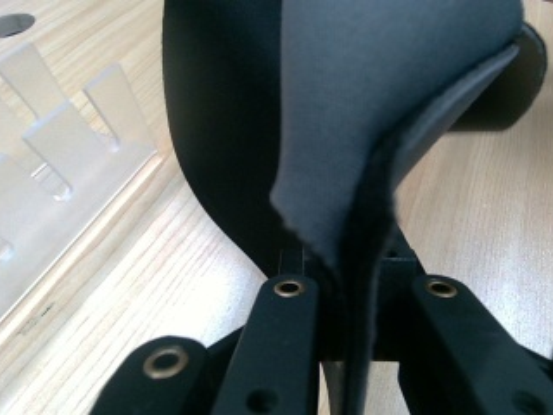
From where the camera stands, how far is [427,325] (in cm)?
6.5

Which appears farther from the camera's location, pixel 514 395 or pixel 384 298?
pixel 384 298

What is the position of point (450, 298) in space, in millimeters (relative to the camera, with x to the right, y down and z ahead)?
(34, 18, 71)

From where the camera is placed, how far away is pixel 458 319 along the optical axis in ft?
0.211

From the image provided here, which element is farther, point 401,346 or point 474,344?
point 401,346

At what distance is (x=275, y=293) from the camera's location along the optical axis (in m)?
0.076

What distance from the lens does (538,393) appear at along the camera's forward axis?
0.152 ft

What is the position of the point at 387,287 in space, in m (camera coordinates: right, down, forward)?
(0.024, 0.017, 0.079)

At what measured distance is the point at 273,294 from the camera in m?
0.075

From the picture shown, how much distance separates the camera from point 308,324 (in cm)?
6.5

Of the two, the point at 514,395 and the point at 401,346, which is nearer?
the point at 514,395

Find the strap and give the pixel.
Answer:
[346, 130]

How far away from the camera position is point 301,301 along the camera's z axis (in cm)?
7.2

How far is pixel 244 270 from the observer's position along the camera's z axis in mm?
278

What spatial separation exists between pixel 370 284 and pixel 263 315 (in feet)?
0.077

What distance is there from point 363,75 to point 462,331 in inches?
1.86

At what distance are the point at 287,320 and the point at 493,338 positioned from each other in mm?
34

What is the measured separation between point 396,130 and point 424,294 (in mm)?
33
